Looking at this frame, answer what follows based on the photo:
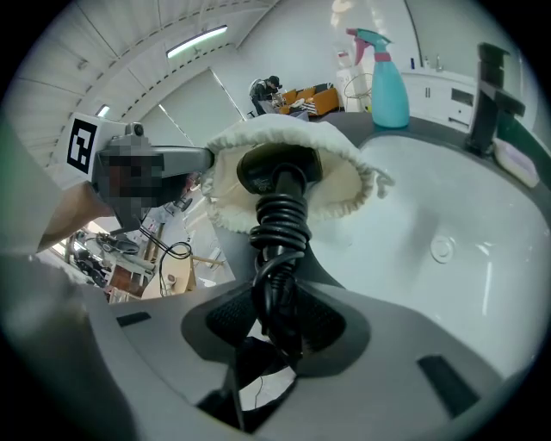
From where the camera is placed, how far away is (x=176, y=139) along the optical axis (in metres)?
2.772

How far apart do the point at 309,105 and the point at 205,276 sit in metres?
3.245

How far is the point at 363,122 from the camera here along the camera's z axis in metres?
0.226

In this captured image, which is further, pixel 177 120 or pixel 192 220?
pixel 177 120

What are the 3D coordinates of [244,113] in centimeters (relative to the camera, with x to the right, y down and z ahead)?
(-101.4, -324.4, 334.3)

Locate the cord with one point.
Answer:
(280, 225)

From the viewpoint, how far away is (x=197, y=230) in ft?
6.170

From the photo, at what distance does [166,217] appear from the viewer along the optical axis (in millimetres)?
3055

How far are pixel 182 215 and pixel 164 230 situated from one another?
0.933m

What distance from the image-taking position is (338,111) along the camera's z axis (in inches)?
83.54

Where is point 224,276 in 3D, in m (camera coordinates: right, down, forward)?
(-0.542, 0.595, 1.204)

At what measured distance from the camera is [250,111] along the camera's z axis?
336.9 centimetres

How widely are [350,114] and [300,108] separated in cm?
278.3

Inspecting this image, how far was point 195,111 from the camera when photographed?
265.4 centimetres

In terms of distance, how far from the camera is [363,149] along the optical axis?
19.6cm

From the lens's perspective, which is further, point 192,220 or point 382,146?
point 192,220

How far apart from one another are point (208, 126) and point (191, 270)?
406.5cm

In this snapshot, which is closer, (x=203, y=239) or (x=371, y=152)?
(x=371, y=152)
